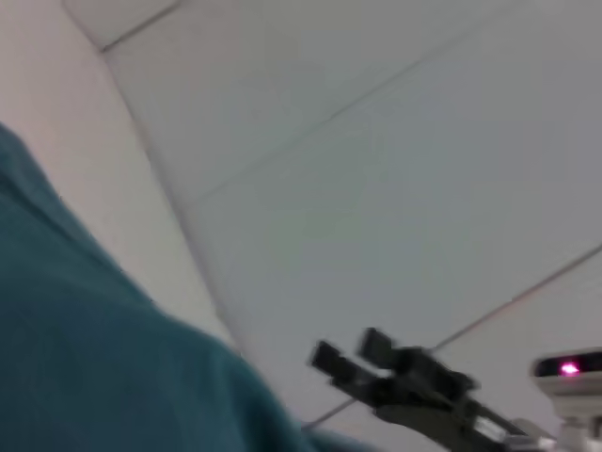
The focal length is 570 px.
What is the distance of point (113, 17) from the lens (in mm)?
1047

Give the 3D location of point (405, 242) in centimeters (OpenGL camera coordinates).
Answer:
(15.2, -1.7, -78.4)

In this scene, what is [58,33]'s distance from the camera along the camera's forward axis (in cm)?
80.7

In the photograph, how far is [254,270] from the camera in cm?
82.8

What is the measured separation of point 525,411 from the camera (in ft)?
2.19

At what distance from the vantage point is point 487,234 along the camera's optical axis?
29.87 inches

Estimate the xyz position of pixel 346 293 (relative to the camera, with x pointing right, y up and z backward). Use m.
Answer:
(0.070, -0.086, -0.778)

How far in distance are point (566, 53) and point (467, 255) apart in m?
0.34

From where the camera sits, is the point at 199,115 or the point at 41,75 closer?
the point at 41,75

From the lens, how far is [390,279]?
769 millimetres

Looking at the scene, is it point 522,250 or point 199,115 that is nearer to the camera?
point 522,250

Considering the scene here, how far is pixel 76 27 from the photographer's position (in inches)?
38.80

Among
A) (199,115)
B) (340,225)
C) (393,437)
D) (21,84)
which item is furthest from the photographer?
(199,115)

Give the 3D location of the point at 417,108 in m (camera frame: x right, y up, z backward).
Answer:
(0.183, 0.182, -0.864)

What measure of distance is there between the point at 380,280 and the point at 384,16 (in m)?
0.46

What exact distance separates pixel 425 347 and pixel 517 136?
0.32 meters

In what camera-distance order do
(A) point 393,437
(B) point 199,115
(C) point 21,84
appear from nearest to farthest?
(C) point 21,84 < (A) point 393,437 < (B) point 199,115

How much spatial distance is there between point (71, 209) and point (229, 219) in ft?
1.37

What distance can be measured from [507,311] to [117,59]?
0.81 m

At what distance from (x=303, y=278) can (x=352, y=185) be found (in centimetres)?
15.6

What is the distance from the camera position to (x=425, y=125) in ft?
2.78

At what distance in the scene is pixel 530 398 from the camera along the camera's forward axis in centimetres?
67.1

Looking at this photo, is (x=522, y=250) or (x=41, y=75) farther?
(x=522, y=250)
